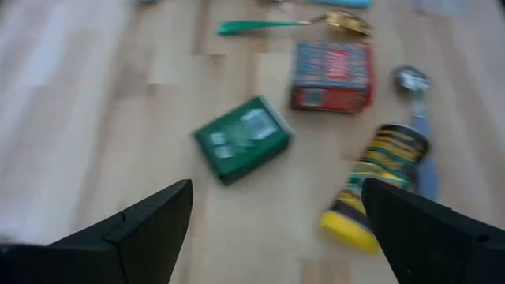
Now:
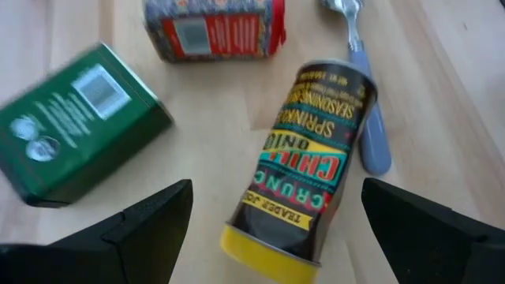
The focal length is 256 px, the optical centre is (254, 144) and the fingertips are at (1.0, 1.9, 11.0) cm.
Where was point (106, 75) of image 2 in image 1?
[263, 114]
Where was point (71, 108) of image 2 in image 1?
[243, 131]
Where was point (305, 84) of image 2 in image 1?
[385, 137]
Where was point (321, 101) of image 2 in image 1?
[394, 149]
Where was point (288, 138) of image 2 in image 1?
[371, 167]
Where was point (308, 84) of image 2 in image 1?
[387, 138]
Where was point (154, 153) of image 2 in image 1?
[275, 165]
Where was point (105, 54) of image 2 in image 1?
[263, 102]
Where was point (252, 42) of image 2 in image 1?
[349, 104]
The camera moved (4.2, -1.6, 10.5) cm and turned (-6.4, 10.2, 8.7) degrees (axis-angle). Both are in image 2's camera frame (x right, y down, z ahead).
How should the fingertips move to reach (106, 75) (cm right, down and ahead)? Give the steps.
Match in image 1: (263, 114)
Lens distortion: small
With the camera's turn undone = (263, 114) rotated by (6.4, -10.2, -8.7) degrees = (210, 86)
Parallax in x = 210 - 106 = 104 px
Pixels from centre = 210 - 254 = -44 px
Depth = (focal length · move right - pixels from centre · move ahead) / parallax = (256 · 4.2 - (-44) · 10.5) / 104 = (1075.2 - (-462)) / 104 = 1537.2 / 104 = 14.8 cm
Right of the camera = (x - centre x) · depth / focal length = (106 - 254) · 14.8 / 256 = -8.6 cm
Down from the camera = (y - centre y) · depth / focal length = (75 - 144) · 14.8 / 256 = -4.0 cm
Offset = (right, down, depth) - fingertips = (-8.6, -4.0, 14.8) - (1.0, 1.9, 11.0) = (-9.6, -5.9, 3.8) cm
Between the fingers? no
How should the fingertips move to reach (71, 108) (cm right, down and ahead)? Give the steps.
Match in image 1: (243, 131)
Lens distortion: small
With the camera's turn undone = (243, 131) rotated by (6.4, -10.2, -8.7) degrees = (192, 107)
Parallax in x = 192 - 71 = 121 px
Pixels from centre = 192 - 254 = -62 px
Depth = (focal length · move right - pixels from centre · move ahead) / parallax = (256 · 4.2 - (-62) · 10.5) / 121 = (1075.2 - (-651)) / 121 = 1726.2 / 121 = 14.3 cm
Right of the camera ≈ -10.4 cm
Down from the camera ≈ -2.0 cm
Offset = (right, down, depth) - fingertips = (-10.4, -2.0, 14.3) - (1.0, 1.9, 11.0) = (-11.4, -3.9, 3.3) cm
Between the fingers? no
